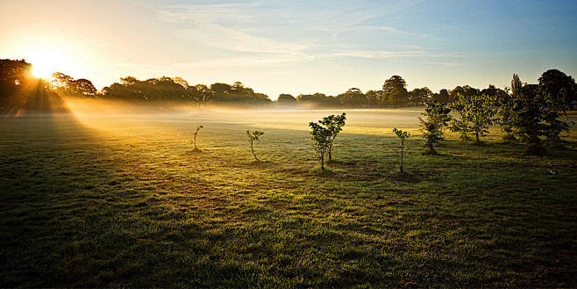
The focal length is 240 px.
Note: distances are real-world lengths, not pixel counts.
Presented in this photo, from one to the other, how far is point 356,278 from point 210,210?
372 centimetres

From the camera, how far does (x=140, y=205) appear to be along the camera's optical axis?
625 cm

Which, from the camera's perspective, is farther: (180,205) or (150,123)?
(150,123)

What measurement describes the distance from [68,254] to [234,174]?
5550 millimetres

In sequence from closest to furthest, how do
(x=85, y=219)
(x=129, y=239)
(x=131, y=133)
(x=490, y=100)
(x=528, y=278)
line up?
1. (x=528, y=278)
2. (x=129, y=239)
3. (x=85, y=219)
4. (x=490, y=100)
5. (x=131, y=133)

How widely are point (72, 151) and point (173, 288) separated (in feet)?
48.9

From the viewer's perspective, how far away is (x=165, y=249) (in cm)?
419

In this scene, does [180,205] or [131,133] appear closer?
[180,205]

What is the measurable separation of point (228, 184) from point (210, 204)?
1.78 meters

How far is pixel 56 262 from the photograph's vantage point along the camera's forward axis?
149 inches

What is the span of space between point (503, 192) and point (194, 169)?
1034 centimetres

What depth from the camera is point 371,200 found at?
21.3 ft

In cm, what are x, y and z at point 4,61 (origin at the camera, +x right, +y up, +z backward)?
(-7235, 2125, -6216)

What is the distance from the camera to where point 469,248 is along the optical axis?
4152 millimetres

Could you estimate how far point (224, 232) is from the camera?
4.77 meters

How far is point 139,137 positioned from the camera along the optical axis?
69.6 ft

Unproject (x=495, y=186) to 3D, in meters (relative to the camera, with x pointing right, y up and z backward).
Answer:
(6.27, -1.28, -7.39)

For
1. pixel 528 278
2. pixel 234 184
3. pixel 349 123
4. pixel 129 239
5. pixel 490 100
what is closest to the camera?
pixel 528 278

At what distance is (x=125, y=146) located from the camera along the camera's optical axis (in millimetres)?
16031

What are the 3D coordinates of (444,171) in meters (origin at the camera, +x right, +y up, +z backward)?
(5.89, -1.03, -9.23)

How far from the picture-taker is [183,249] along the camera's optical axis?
419 centimetres

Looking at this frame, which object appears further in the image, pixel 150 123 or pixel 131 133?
pixel 150 123

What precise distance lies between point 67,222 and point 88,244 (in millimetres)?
1383
